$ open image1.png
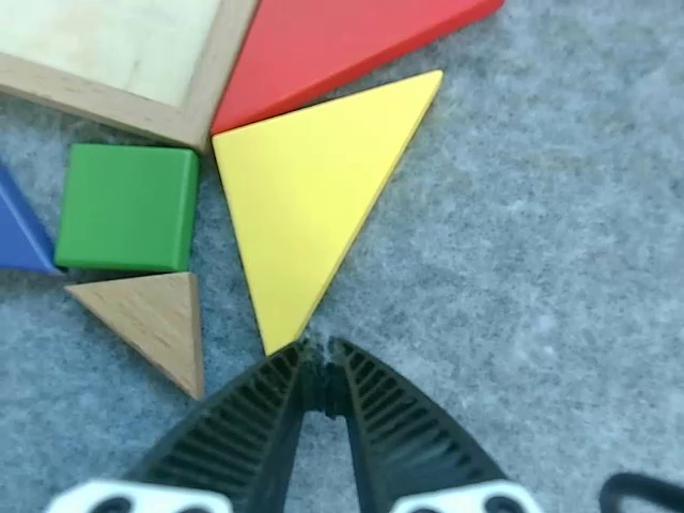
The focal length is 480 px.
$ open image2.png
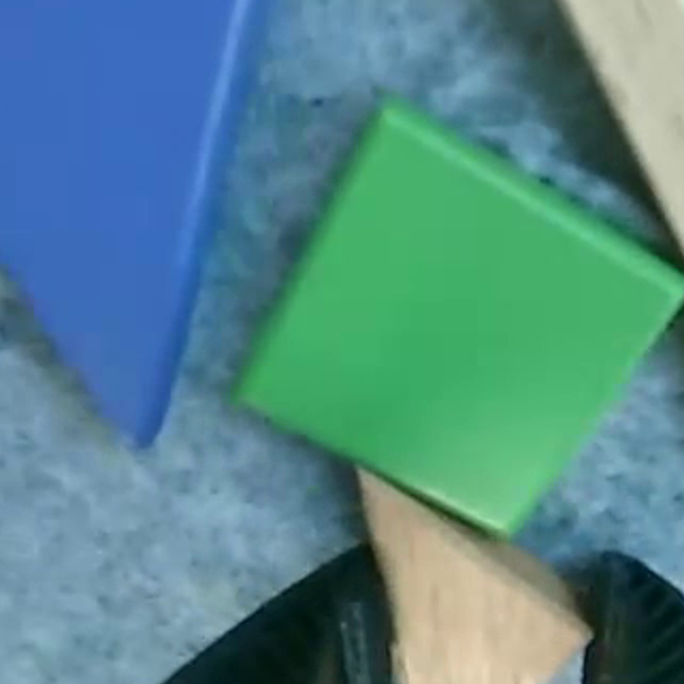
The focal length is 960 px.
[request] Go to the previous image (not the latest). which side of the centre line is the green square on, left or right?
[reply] left
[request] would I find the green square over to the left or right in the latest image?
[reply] right
